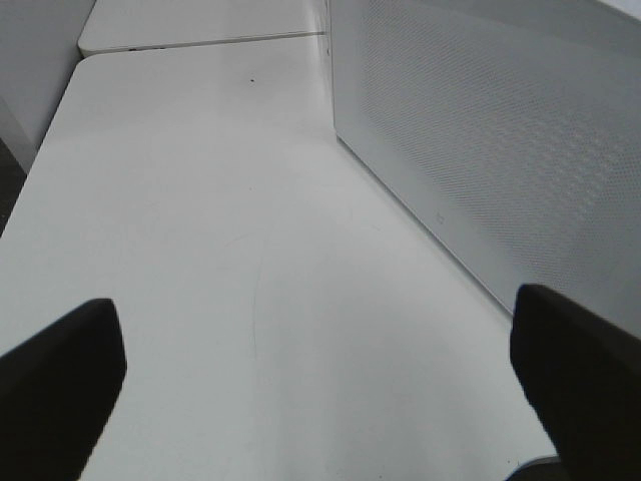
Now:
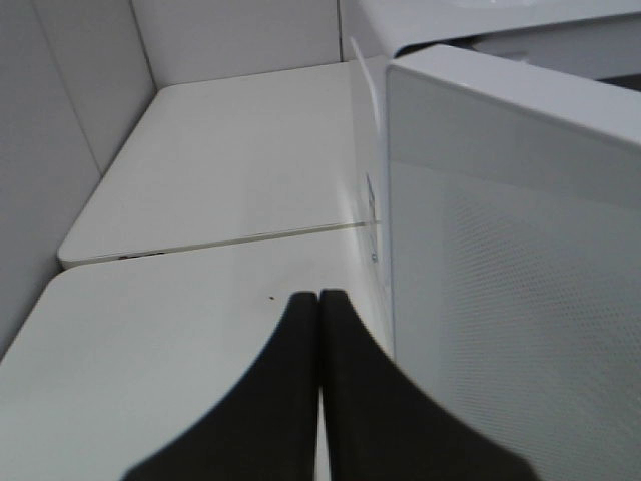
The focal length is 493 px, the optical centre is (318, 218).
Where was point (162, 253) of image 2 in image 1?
[164, 48]
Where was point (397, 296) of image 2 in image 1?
[334, 53]
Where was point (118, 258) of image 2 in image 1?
[129, 50]
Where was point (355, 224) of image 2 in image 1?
[317, 33]
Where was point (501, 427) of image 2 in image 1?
[384, 122]
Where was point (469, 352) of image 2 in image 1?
[370, 78]
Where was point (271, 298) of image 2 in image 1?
[252, 80]
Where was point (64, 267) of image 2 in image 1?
[85, 55]
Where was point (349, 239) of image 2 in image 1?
[312, 44]
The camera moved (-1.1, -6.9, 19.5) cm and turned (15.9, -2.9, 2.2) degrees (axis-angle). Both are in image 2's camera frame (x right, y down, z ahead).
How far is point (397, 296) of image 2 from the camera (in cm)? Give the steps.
In image 1: (334, 53)
Lens distortion: small
Without the rotation = (334, 53) rotated by (-15.9, 2.9, -2.2) degrees = (354, 194)
Shift in y = 194 − 296 = -102 px
Pixels from centre = 194 − 218 = -24 px
Depth = (focal length × move down − pixels from centre × move ahead) ÷ shift = (493 × (-6.9) − (-24) × 19.5) ÷ (-102) = (-3401.7 − (-468)) ÷ (-102) = -2933.7 ÷ (-102) = 28.8 cm
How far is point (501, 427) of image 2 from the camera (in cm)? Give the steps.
In image 1: (384, 122)
Lens distortion: small
Without the rotation = (384, 122) rotated by (-15.9, 2.9, -2.2) degrees = (407, 257)
Shift in y = 257 − 427 = -170 px
Pixels from centre = 257 − 218 = 39 px
Depth = (focal length × move down − pixels from centre × move ahead) ÷ shift = (493 × (-6.9) − 39 × 19.5) ÷ (-170) = (-3401.7 − 760.5) ÷ (-170) = -4162.2 ÷ (-170) = 24.5 cm
